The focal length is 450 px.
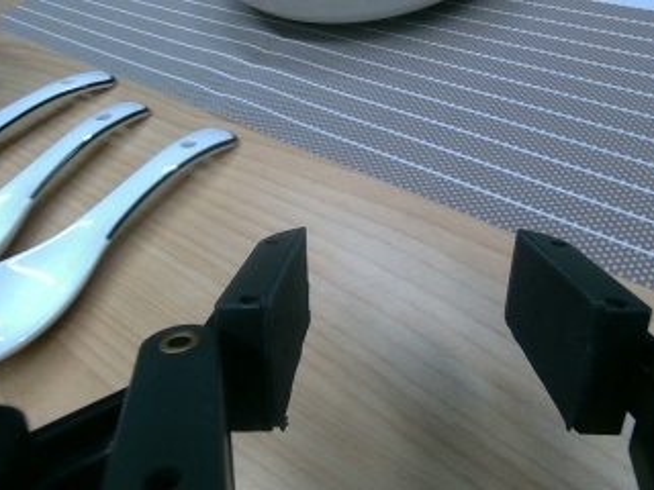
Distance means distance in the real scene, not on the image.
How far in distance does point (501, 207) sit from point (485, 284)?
3.2 cm

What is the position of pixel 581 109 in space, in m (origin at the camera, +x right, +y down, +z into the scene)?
(0.102, -0.055, 0.170)

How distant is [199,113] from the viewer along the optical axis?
217 millimetres

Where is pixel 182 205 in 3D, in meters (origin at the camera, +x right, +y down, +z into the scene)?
(-0.057, -0.016, 0.183)

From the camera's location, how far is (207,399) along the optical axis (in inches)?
2.23

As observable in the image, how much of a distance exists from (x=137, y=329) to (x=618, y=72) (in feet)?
0.700

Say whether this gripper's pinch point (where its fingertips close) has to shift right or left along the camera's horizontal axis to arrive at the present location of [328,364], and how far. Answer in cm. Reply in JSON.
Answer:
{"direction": "left", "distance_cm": 1.8}

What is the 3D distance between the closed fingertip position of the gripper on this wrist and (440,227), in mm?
47

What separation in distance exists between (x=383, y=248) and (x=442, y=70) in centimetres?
10.2

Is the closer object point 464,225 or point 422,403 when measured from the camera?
point 422,403

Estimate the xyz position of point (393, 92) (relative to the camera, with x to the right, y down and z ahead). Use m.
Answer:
(0.030, -0.069, 0.198)

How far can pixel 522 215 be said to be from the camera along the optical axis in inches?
5.78

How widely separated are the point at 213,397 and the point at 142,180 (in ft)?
0.456

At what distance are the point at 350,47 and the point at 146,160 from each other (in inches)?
4.46

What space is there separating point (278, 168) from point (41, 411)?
0.114 metres

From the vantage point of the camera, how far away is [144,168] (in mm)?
181

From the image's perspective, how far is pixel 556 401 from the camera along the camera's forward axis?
0.075m

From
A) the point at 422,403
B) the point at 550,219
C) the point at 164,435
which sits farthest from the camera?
the point at 550,219

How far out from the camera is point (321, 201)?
16.9 centimetres

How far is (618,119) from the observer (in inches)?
6.42

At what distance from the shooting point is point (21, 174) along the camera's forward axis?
7.74 inches

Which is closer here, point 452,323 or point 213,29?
point 452,323

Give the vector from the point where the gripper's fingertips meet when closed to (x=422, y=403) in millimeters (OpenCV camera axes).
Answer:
(7, 37, 8)

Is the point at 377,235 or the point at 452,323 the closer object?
the point at 452,323

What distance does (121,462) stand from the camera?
0.049 metres

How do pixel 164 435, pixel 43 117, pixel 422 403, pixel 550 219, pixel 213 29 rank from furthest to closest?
pixel 213 29 > pixel 43 117 > pixel 550 219 > pixel 422 403 > pixel 164 435

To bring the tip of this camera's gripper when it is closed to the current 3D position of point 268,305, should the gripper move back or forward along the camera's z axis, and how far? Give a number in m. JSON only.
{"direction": "back", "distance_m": 0.040}
